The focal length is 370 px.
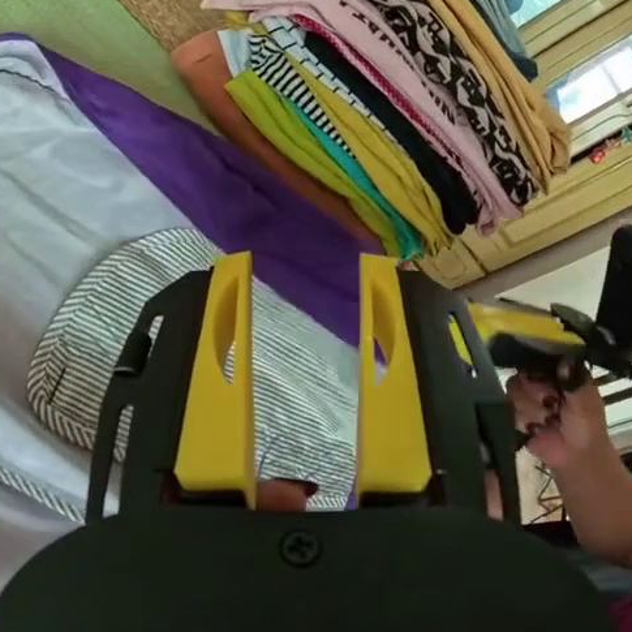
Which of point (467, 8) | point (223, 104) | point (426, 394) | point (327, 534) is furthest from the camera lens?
point (223, 104)

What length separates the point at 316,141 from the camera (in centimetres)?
51.7

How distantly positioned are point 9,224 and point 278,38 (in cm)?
41.5

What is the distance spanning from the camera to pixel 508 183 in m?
0.489

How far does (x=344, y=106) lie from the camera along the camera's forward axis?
47.1cm

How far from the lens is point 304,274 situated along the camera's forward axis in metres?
0.534

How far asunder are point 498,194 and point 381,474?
1.811ft

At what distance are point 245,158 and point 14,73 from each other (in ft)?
1.100

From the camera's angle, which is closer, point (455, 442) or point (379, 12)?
point (455, 442)

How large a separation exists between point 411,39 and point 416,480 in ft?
1.718

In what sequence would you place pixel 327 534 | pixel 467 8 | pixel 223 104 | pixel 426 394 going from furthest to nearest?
pixel 223 104, pixel 467 8, pixel 426 394, pixel 327 534

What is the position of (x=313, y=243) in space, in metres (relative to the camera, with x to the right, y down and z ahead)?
(-0.004, -0.112, 0.556)

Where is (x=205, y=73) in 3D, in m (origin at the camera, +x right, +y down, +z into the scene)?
(-0.168, -0.366, 0.463)

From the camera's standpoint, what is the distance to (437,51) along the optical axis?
0.392 m

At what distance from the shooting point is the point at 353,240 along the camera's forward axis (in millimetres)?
606

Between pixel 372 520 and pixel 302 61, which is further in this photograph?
pixel 302 61

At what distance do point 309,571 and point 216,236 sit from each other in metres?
0.451

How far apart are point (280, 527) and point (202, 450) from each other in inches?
0.98

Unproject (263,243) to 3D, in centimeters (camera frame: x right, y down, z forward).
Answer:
(-7.4, -10.2, 50.4)

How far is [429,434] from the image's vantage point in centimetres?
7.4

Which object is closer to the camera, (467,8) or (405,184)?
(467,8)

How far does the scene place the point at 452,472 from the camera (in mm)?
68

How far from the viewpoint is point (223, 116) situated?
0.499m
